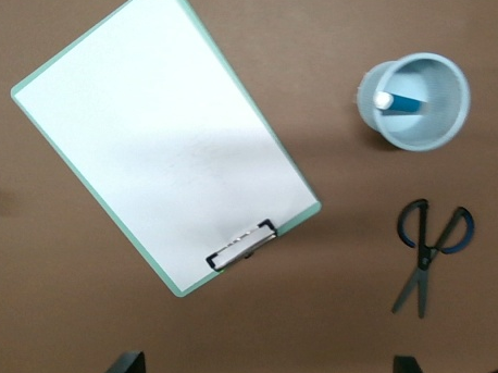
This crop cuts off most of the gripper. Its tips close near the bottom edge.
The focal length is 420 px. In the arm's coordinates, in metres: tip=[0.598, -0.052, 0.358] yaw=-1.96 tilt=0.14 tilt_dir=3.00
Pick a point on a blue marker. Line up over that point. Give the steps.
Blue marker: pixel (386, 101)
Where the gripper would land: (278, 189)
Error right in the picture ≈ 0.100 m
Error up in the picture ≈ 0.101 m
Picture right, in the arm's axes = (cos(yaw), sin(yaw)) = (cos(-1.96), sin(-1.96)) = (-0.379, -0.925)
Picture up, in the arm's axes = (-sin(yaw), cos(yaw)) = (0.925, -0.379)
Move = error right · picture right + error up · picture up = 0.100 · (-0.379, -0.925) + 0.101 · (0.925, -0.379) = (0.056, -0.131) m
Goal = tip + move = (0.598, -0.052) + (0.056, -0.131) = (0.654, -0.183) m
Length of the move = √(0.056² + (-0.131)²) = 0.142 m
Lined up before the move (within 0.02 m)? 0.142 ≥ 0.02, so no
